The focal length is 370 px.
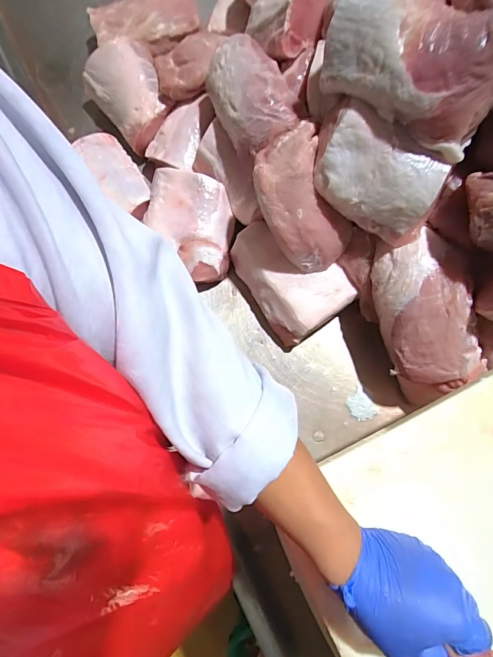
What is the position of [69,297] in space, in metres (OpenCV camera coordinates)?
(-0.095, -0.017, 0.198)

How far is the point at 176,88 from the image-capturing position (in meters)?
0.577

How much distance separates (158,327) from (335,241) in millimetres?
337

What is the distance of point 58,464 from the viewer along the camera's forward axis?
7.49 inches

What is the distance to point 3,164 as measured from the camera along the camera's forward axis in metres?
0.163

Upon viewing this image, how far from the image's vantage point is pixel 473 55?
1.175 ft

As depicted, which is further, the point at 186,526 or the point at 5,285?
the point at 186,526

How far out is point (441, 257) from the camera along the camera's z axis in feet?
1.547

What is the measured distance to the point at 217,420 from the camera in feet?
0.914

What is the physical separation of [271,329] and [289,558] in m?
0.313

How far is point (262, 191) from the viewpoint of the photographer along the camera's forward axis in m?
0.470

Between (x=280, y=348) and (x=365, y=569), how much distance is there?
330mm

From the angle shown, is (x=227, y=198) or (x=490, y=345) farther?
(x=227, y=198)

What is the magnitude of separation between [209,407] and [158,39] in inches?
26.90

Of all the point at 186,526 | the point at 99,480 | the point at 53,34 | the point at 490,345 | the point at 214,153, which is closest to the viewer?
the point at 99,480

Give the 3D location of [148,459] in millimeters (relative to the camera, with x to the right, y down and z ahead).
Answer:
(-70, 93, 262)

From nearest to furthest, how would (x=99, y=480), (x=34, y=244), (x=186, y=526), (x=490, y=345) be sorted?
(x=34, y=244) → (x=99, y=480) → (x=186, y=526) → (x=490, y=345)

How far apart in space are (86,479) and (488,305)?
1.519 feet

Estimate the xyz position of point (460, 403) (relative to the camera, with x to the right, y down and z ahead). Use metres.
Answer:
(0.219, 0.076, 0.378)

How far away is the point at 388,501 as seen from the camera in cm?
36.2

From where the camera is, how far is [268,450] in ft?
0.918

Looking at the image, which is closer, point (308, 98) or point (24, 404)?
point (24, 404)

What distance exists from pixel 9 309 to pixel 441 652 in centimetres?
42.1
